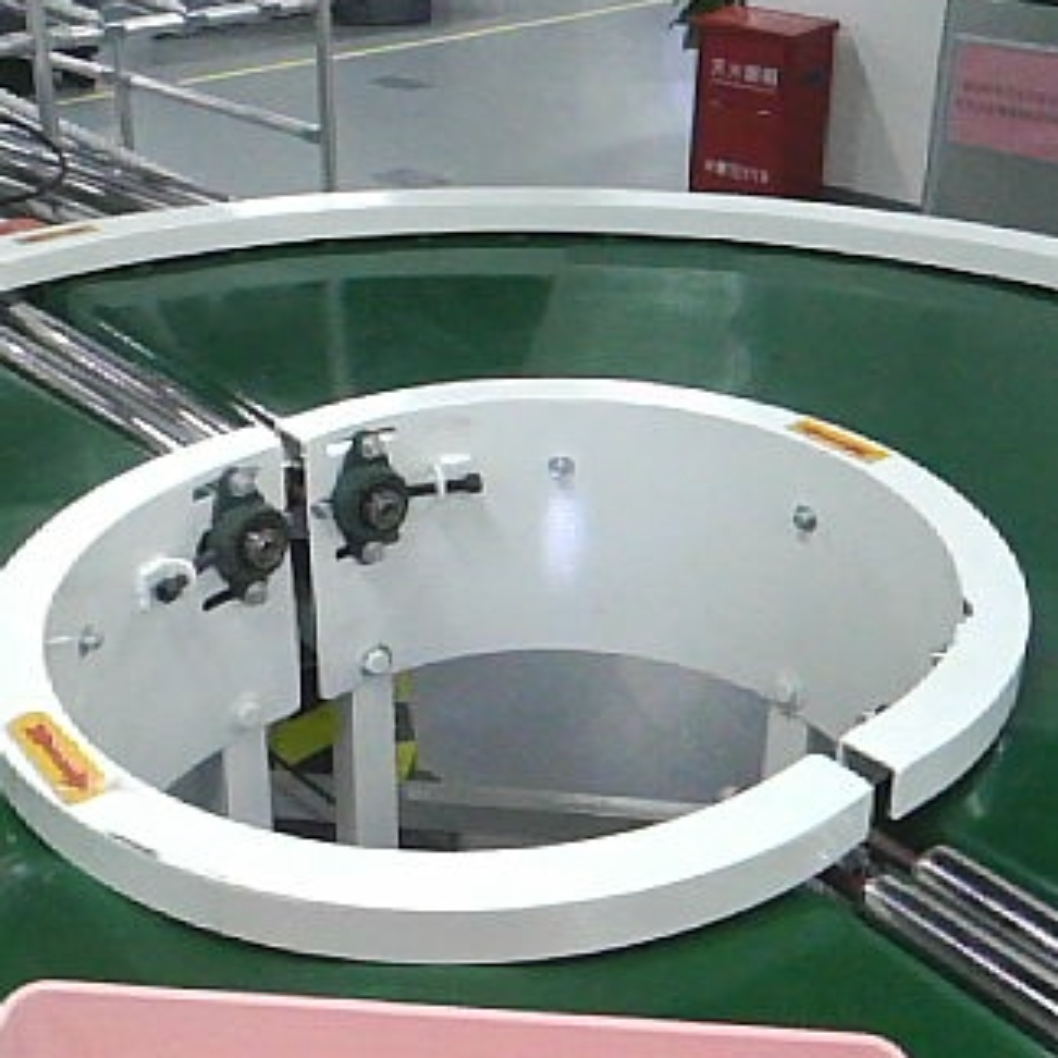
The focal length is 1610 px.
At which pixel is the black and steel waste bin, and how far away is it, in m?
(1053, 50), 3.249 m
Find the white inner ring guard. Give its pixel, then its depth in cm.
(814, 569), 118.9 cm
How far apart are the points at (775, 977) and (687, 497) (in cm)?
55.9
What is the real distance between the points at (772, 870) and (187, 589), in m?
0.51
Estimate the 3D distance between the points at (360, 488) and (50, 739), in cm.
41.6
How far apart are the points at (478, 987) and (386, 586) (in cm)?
57.5
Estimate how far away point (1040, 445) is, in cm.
125.6
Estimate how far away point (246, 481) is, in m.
1.14
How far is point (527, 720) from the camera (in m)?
2.30
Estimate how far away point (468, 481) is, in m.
1.26
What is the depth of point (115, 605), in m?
1.06
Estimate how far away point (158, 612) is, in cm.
110.3
